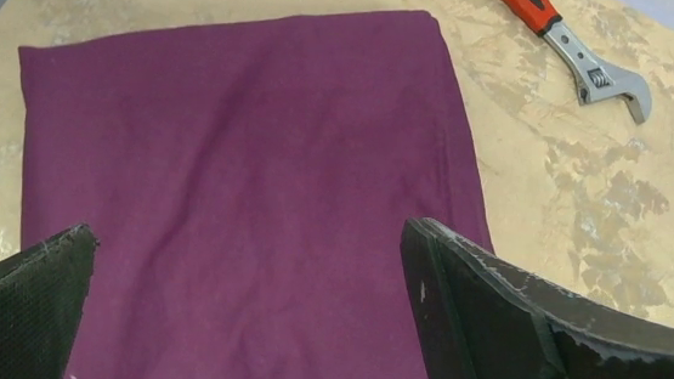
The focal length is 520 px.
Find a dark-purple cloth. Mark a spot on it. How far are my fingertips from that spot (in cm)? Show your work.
Where the fingertips would meet: pixel (255, 227), depth ≈ 14.8 cm
Dark-purple cloth: pixel (244, 146), depth ≈ 35.8 cm
Forward = object depth − fingertip depth = 35.8 − 14.8 = 21.0 cm
Right of the fingertips ≈ -1.9 cm
Down from the fingertips ≈ -2.1 cm
Total distance = √(forward² + right² + down²) = √(21.0² + (-1.9)² + (-2.1)²) = 21.2 cm
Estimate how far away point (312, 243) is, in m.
0.359
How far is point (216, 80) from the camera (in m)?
0.359
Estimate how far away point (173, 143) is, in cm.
34.2
